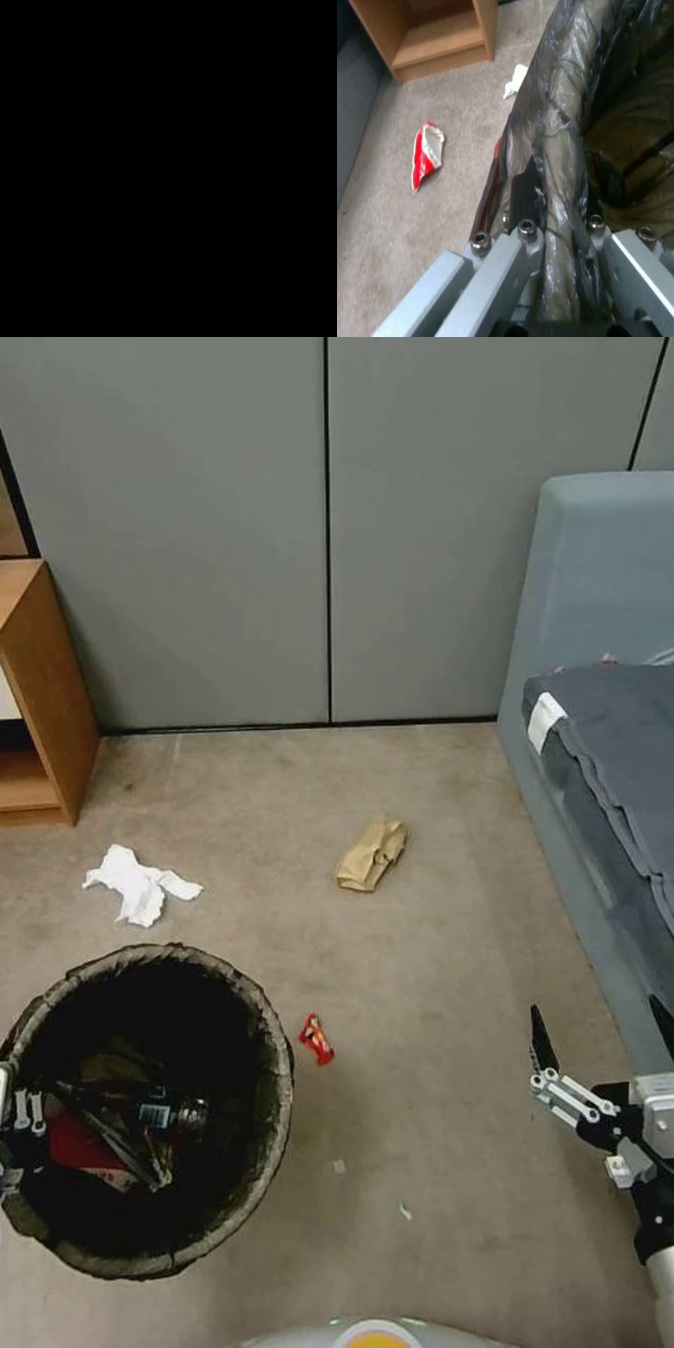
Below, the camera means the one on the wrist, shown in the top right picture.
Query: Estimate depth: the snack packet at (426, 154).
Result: Roughly 646 millimeters.
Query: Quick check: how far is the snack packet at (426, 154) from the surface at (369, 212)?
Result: That's roughly 220 millimeters.
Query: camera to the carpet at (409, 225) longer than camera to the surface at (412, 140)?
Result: no
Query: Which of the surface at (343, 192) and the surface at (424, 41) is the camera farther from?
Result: It would be the surface at (424, 41).
